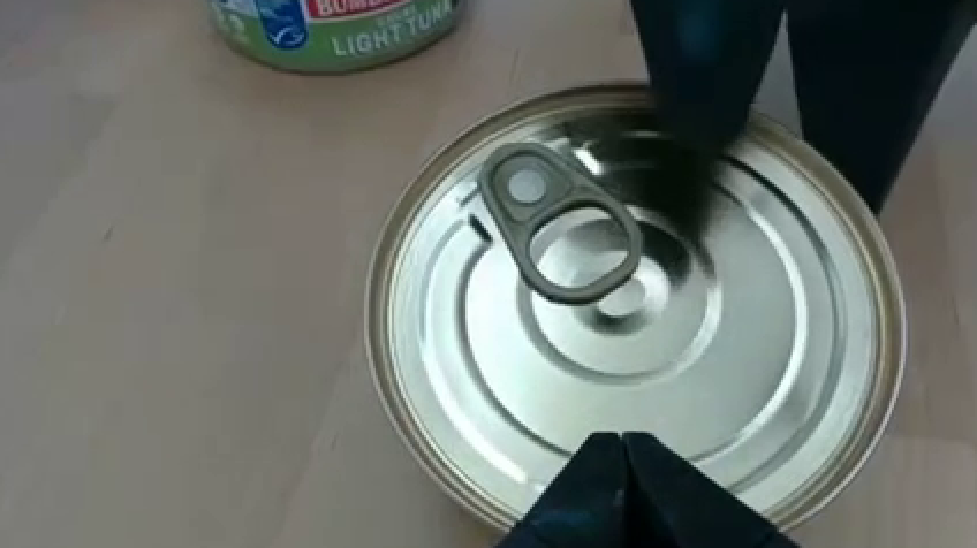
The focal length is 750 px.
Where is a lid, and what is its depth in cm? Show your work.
Position in the image: (731, 353)
Edge pixels: (369, 306), (902, 306)
Size in the image = 902 - 369 = 533 px
Real size ≈ 8.8 cm
Depth = focal length · real size / size in the image = 750 · 8.8 / 533 = 12.4 cm
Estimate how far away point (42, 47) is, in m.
0.22
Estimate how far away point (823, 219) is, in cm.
13.1
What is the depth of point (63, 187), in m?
0.19
